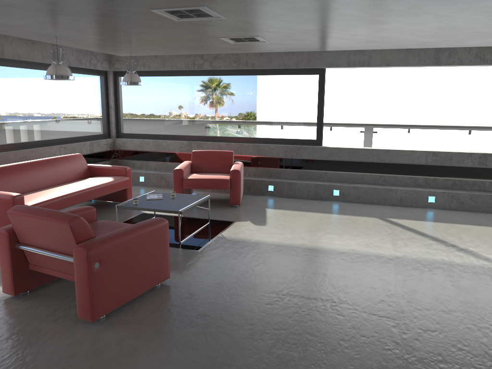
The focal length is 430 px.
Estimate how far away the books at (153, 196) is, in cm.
624.4
